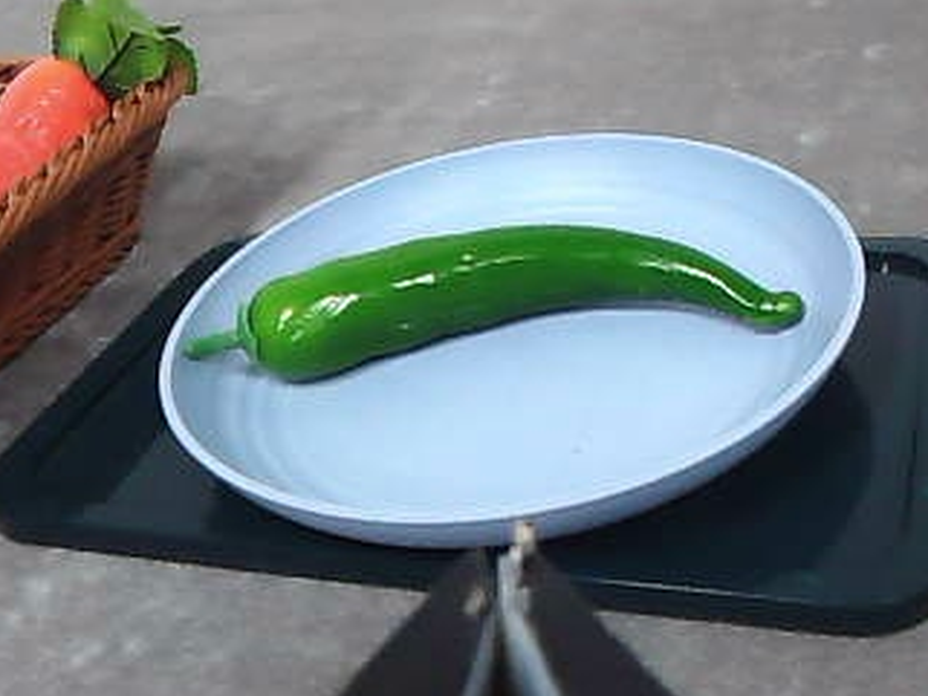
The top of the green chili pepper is 3.4 cm above the tabletop.
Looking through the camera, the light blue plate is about 35.0 cm away.
